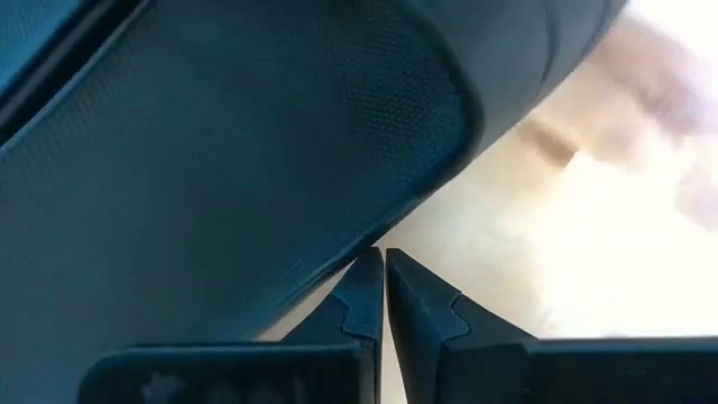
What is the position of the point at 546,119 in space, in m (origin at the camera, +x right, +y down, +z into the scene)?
(0.068, -0.030, 0.132)

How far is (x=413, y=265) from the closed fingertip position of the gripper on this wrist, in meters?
0.02

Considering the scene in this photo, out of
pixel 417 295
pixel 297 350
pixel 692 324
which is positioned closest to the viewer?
pixel 297 350

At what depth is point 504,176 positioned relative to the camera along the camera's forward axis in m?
0.13

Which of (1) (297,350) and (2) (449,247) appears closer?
(1) (297,350)

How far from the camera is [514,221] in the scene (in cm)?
12.9

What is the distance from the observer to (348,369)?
35 mm

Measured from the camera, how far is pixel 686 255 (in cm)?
12.7

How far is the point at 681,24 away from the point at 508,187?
3.56 inches

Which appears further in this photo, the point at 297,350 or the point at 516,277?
the point at 516,277

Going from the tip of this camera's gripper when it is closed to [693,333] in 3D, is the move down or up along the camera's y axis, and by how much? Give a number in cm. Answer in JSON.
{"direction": "down", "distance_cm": 2.6}

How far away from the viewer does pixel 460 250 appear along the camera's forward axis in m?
0.13

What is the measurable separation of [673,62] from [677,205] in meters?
0.05

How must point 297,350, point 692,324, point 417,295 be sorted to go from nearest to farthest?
point 297,350 < point 417,295 < point 692,324

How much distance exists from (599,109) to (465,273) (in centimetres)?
7.8

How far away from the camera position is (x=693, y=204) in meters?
0.13

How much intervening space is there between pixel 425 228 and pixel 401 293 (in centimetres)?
4.6

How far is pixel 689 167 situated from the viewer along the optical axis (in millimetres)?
130

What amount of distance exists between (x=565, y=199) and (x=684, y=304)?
0.05m

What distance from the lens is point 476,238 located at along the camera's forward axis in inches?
5.04

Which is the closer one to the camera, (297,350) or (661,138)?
(297,350)

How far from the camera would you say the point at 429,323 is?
6.8cm

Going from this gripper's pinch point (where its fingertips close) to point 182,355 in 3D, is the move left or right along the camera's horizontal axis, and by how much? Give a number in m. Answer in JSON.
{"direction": "left", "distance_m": 0.027}

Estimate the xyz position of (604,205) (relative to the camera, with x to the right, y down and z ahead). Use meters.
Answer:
(0.087, 0.001, 0.129)

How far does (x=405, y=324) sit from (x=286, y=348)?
0.176ft

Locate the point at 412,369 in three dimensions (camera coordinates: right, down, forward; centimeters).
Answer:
(1.2, 3.6, 8.0)

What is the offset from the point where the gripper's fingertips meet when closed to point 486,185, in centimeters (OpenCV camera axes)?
(3.5, -2.4, 2.1)
